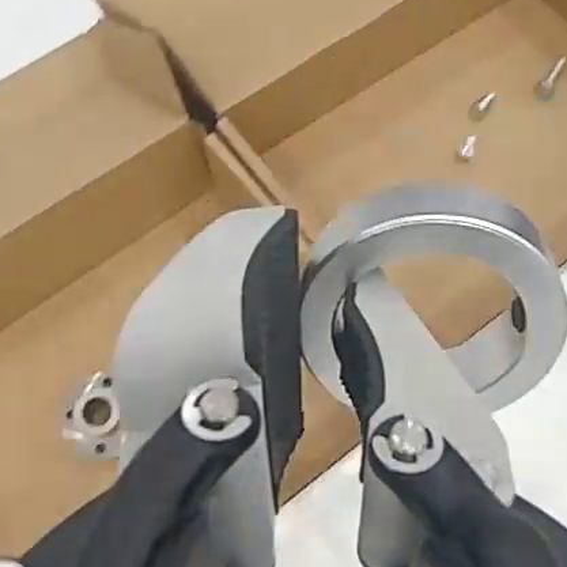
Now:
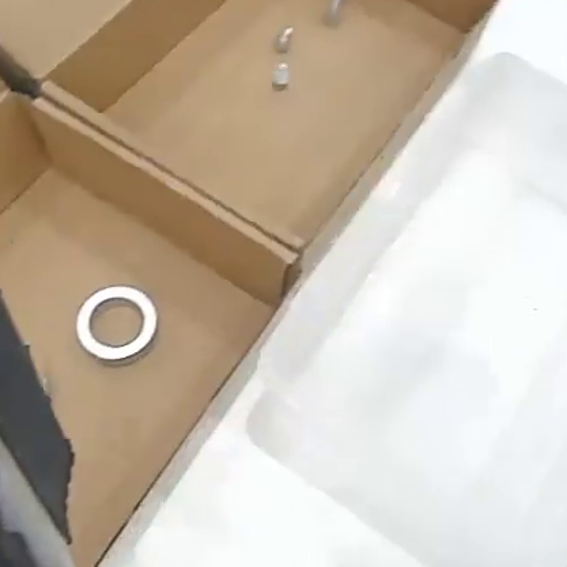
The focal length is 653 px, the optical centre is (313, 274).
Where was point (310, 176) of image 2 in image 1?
[465, 268]
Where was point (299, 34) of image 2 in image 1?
[502, 102]
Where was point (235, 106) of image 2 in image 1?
[410, 170]
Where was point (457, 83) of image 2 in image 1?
out of view
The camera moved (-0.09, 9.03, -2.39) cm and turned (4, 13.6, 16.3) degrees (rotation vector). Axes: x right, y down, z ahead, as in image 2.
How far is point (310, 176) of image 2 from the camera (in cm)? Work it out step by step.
In image 1: (465, 268)
Lens distortion: small
Corrected for the turn = (465, 268) rotated by (-4, -13.6, -16.3) degrees = (308, 293)
Shift in y = 293 - 176 = 117 px
Pixels from centre = 293 - 274 = 19 px
Depth = (focal length * move down - pixels from centre * move ahead) / shift = (653 * 9.03 - 19 * (-2.39)) / 117 = (5896.59 - (-45.41)) / 117 = 5942 / 117 = 50.8 cm
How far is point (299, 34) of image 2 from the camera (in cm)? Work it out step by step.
In image 1: (502, 102)
Lens distortion: small
Corrected for the turn = (502, 102) rotated by (-4, -13.6, -16.3) degrees = (296, 132)
Shift in y = 132 - 34 = 98 px
Pixels from centre = 132 - 274 = -142 px
Depth = (focal length * move down - pixels from centre * move ahead) / shift = (653 * 9.03 - (-142) * (-2.39)) / 98 = (5896.59 - 339.38) / 98 = 5557.21 / 98 = 56.7 cm
